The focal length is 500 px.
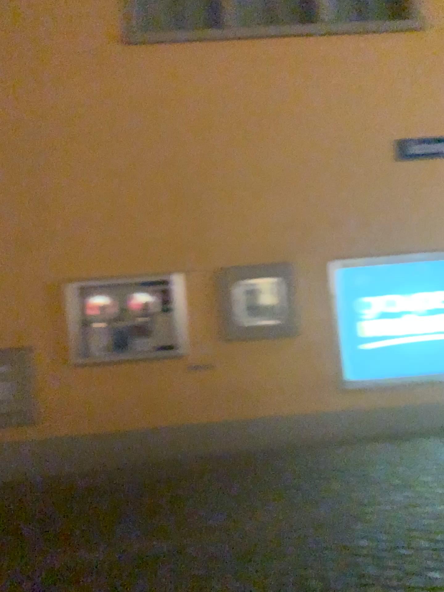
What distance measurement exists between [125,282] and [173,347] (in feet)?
2.53

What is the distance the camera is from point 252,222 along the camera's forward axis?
4863 mm

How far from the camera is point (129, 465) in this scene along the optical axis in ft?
15.1

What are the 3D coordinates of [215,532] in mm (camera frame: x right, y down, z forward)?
(-39, 1598, 3299)

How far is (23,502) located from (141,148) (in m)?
3.28

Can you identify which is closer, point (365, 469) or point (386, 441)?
point (365, 469)

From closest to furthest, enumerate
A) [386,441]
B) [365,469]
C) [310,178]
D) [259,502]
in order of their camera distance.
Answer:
1. [259,502]
2. [365,469]
3. [386,441]
4. [310,178]

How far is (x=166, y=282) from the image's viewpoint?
478cm

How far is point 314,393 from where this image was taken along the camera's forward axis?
4902mm

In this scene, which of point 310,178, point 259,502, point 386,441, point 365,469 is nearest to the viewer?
point 259,502

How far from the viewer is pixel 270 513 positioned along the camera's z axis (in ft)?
11.4

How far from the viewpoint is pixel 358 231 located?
194 inches

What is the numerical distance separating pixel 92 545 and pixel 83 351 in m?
1.87

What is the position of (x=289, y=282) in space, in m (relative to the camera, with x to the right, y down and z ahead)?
(0.66, -0.07, 4.88)

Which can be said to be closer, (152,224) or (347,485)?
(347,485)

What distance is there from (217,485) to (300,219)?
2557mm

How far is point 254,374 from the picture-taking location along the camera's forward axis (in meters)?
4.86

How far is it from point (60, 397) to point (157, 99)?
9.85 ft

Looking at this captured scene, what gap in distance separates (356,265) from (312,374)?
3.77 feet

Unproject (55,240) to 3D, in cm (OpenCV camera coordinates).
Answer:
(-157, -46, 473)

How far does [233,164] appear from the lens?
16.0ft

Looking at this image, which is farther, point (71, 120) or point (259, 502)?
point (71, 120)

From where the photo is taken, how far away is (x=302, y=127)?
16.3ft
